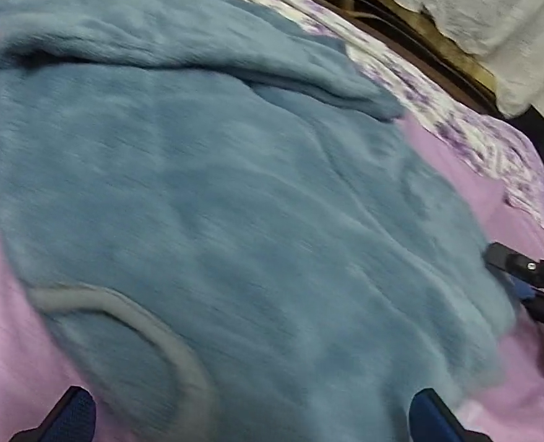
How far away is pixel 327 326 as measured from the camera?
0.121m

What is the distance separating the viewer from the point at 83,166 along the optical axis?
0.123 meters

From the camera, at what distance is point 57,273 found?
10.1cm

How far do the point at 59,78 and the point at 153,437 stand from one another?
0.160 metres

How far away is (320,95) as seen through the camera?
11.41 inches

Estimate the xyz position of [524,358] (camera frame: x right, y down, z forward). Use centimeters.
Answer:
(20.2, 9.8, 24.0)

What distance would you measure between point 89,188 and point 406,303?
0.425 feet

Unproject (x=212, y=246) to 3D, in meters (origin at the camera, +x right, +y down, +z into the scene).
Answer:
(-0.019, 0.008, 0.123)

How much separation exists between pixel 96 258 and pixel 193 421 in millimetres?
56

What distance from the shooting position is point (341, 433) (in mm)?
97

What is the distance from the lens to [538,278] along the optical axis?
0.232 meters

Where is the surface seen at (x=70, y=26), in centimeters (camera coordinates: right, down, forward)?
(-10.2, -10.8, 16.3)

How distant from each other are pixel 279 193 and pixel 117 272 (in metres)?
0.076

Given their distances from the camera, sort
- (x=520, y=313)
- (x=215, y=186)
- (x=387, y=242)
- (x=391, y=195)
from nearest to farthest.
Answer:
(x=215, y=186), (x=387, y=242), (x=391, y=195), (x=520, y=313)

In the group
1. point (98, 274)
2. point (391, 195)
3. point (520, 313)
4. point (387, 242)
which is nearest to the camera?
point (98, 274)

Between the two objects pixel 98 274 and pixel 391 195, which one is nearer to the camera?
pixel 98 274

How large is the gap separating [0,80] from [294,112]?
17.6 cm

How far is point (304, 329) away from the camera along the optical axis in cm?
11.6

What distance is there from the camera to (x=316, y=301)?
0.126 meters

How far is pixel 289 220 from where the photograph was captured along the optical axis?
0.489 feet

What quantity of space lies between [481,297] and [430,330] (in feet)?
0.352

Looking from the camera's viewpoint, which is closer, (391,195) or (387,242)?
(387,242)
